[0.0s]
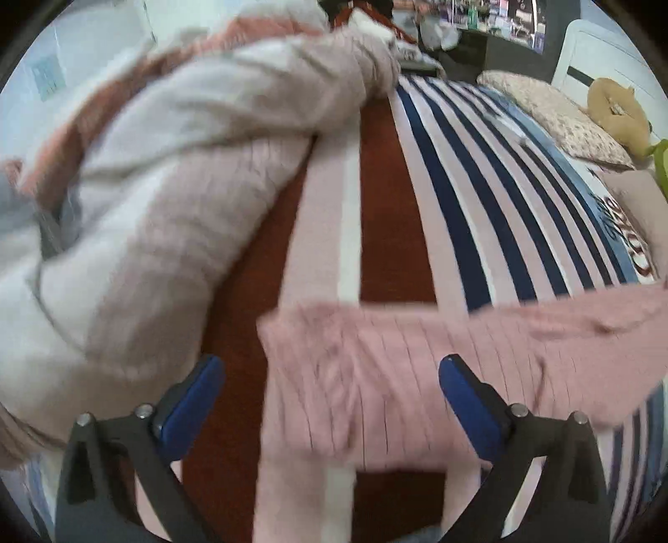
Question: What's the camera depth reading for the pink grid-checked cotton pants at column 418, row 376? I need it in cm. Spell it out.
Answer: eighteen centimetres

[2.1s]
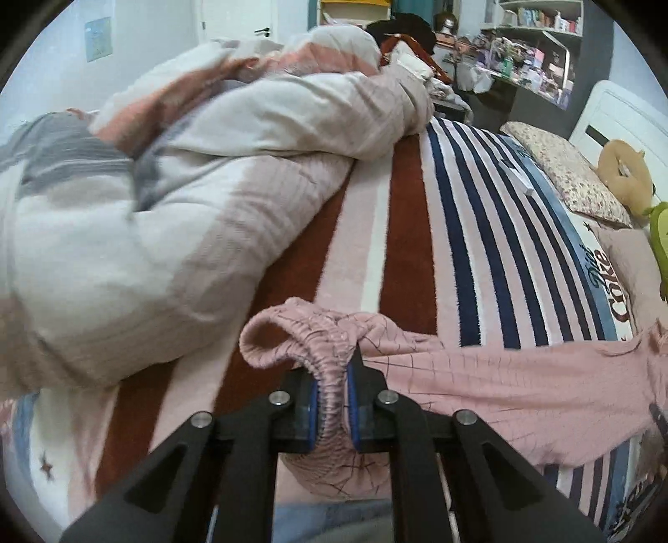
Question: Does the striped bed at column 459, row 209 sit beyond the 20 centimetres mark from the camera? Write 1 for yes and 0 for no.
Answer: 1

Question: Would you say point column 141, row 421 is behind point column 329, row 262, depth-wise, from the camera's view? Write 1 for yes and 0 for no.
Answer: 0

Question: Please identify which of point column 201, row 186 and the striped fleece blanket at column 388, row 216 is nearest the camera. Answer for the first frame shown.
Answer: point column 201, row 186

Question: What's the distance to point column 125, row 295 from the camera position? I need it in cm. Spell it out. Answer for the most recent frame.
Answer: fifteen centimetres

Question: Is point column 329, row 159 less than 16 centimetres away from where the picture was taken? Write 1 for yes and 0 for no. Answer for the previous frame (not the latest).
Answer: 0

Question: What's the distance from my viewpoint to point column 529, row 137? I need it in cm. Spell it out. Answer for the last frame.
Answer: seventy centimetres

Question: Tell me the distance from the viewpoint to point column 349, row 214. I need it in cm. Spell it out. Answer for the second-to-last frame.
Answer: thirty centimetres

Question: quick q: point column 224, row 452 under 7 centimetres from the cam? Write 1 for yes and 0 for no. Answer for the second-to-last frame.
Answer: 0

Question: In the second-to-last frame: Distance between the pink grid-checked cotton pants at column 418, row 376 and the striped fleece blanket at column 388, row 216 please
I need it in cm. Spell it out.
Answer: nineteen centimetres

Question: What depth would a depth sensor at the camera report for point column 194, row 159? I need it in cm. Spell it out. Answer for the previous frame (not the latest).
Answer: twenty-one centimetres

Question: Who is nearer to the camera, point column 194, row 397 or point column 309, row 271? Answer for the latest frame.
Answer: point column 194, row 397

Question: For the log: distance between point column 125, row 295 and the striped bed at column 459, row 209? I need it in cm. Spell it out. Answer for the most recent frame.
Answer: fifty-three centimetres

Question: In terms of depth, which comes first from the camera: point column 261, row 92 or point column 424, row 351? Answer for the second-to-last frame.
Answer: point column 424, row 351

